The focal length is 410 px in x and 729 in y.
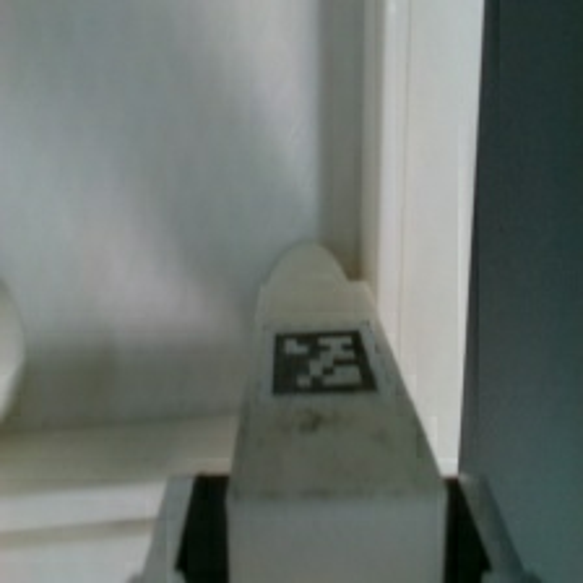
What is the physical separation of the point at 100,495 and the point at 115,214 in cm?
5.1

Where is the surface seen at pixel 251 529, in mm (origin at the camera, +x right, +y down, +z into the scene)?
(-7, 20, 61)

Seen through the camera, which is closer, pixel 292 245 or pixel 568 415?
pixel 292 245

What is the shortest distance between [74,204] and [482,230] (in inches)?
5.65

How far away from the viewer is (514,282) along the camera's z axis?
15.6 centimetres

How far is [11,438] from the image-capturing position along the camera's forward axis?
0.145 m

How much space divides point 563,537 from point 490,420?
0.049 m

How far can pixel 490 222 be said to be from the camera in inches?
5.96

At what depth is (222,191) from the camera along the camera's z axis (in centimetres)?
14.1

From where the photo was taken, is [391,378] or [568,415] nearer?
[391,378]

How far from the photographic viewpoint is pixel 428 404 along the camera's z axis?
130 millimetres

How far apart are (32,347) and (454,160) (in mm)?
143

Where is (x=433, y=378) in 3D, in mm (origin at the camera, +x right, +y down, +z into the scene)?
(43, 16, 129)

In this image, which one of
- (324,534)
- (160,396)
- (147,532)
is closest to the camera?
(324,534)

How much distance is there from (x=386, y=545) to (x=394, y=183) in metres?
0.070

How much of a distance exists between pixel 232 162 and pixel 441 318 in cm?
7.4

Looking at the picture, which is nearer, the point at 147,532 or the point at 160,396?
the point at 147,532

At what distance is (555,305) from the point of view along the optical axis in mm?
158

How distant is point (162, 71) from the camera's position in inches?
5.28

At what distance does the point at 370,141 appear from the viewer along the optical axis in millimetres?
126

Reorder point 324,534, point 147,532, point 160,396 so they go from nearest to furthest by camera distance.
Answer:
point 324,534, point 147,532, point 160,396

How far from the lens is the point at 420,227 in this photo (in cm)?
12.2

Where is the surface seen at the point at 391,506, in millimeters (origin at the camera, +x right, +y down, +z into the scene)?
(14, 18, 61)
